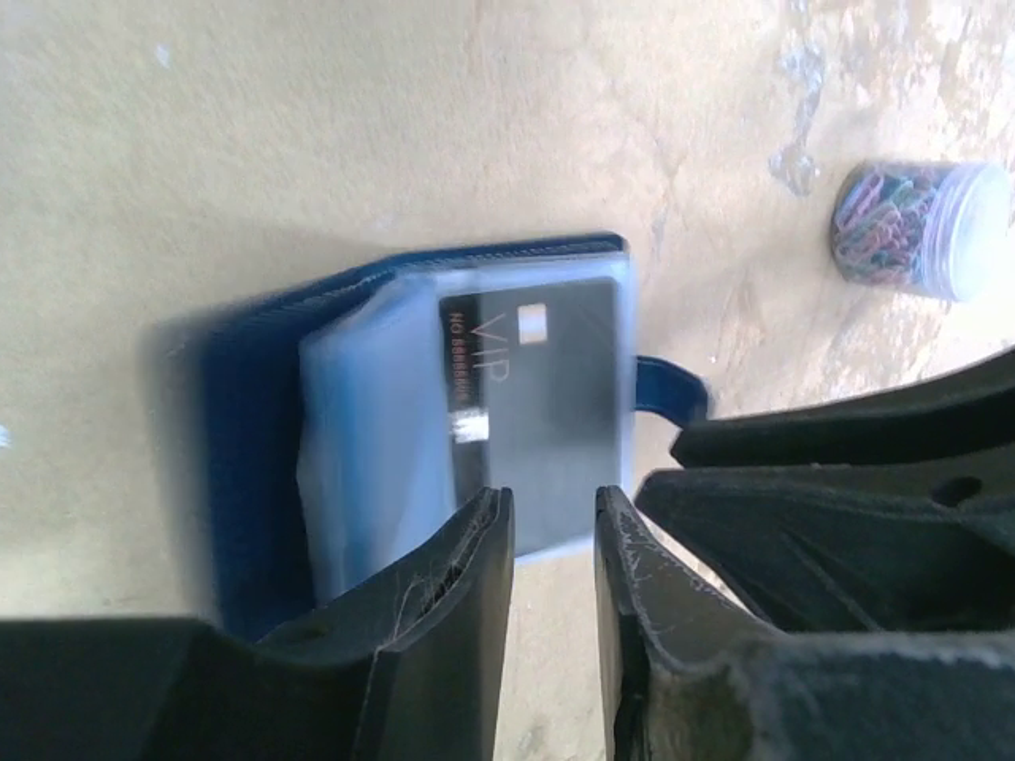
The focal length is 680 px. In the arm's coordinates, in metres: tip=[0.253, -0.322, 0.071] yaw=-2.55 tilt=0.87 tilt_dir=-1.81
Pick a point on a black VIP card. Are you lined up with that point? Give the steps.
Black VIP card: pixel (530, 336)
Where the gripper would land if it went straight down: (437, 438)
Gap right in the image ≈ 0.031 m
Gap up in the image ≈ 0.023 m
Image right, in the arm's axes = (cos(yaw), sin(yaw)) = (cos(-2.55), sin(-2.55)) = (-0.830, -0.558)
Image up, in the arm's axes = (-sin(yaw), cos(yaw)) = (0.558, -0.830)
Move = gap right · image right + gap up · image up = 0.031 · (-0.830, -0.558) + 0.023 · (0.558, -0.830) = (-0.013, -0.036) m
Target = tip + move = (0.253, -0.322) + (-0.013, -0.036) = (0.240, -0.358) m
Length of the move = √((-0.013)² + (-0.036)²) = 0.038 m
Lined up (within 0.02 m)? 0.038 ≥ 0.02, so no
